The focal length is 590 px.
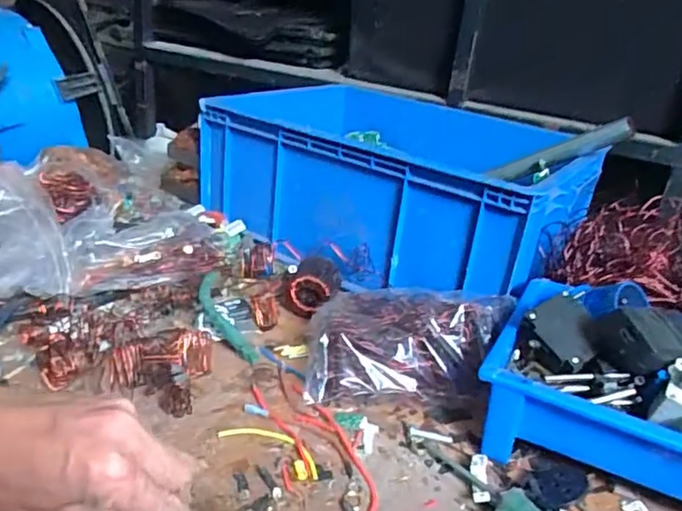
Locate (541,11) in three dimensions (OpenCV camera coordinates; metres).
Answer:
(0.306, -0.371, 0.894)

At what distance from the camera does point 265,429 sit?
1.661 feet

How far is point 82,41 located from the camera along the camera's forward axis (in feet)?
3.89

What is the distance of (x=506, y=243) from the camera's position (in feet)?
1.99

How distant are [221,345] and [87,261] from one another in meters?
0.17

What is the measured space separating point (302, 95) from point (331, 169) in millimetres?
287

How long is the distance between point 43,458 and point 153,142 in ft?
2.75

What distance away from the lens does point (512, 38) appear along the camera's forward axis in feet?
3.01

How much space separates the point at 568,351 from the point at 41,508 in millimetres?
404

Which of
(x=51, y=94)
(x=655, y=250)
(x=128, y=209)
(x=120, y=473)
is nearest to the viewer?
(x=120, y=473)

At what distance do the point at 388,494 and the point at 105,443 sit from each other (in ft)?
0.79

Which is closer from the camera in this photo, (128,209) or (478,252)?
(478,252)

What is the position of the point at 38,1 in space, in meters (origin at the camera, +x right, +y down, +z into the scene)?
(-0.612, -0.516, 1.190)

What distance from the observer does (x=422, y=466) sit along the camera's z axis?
1.608 ft

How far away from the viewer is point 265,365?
587 millimetres

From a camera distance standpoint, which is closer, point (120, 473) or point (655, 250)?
point (120, 473)

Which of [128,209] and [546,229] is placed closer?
[546,229]

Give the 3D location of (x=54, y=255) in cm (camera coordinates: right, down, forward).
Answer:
(-28.5, 0.0, 58.3)

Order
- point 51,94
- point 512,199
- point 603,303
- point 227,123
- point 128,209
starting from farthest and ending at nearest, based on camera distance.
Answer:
point 51,94 > point 128,209 > point 227,123 > point 512,199 > point 603,303

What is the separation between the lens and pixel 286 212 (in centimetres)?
77.4

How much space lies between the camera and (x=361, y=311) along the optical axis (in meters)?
0.60

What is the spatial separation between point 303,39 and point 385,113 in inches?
12.29

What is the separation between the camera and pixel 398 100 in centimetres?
100.8
